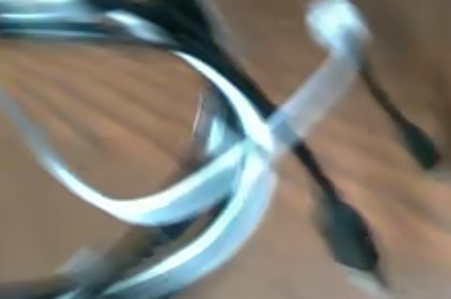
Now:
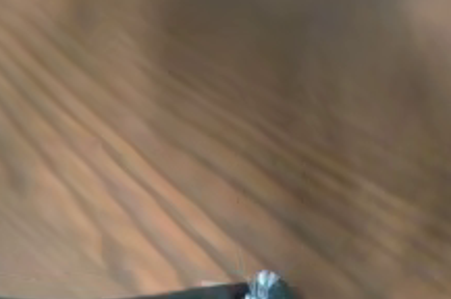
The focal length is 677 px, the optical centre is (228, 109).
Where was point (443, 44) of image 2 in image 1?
out of view
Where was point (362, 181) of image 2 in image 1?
out of view
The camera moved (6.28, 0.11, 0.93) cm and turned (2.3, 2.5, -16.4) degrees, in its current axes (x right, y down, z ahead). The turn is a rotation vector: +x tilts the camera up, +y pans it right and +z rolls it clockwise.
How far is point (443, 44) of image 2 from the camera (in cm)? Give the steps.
Same point in image 1: out of view, so can't triangulate
Estimated depth ~ 27.0 cm
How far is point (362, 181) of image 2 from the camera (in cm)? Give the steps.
Same point in image 1: out of view, so can't triangulate
Estimated depth ~ 25.9 cm
